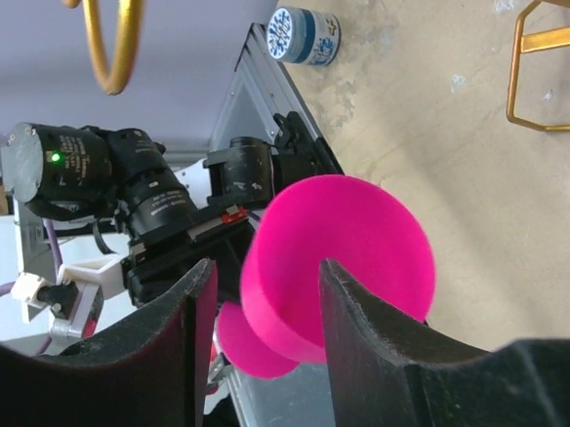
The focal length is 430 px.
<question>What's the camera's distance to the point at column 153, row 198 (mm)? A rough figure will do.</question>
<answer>About 329 mm.</answer>
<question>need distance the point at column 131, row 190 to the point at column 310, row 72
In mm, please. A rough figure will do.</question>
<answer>About 345 mm.</answer>
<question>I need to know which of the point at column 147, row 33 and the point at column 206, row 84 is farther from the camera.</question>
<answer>The point at column 206, row 84.</answer>
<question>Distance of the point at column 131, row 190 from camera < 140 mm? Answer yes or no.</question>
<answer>No.</answer>
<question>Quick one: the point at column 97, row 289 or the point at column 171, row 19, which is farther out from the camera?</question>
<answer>The point at column 171, row 19.</answer>
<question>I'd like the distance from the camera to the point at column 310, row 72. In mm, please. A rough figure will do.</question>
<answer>About 586 mm.</answer>
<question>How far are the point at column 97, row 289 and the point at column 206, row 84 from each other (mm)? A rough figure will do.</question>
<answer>About 556 mm.</answer>
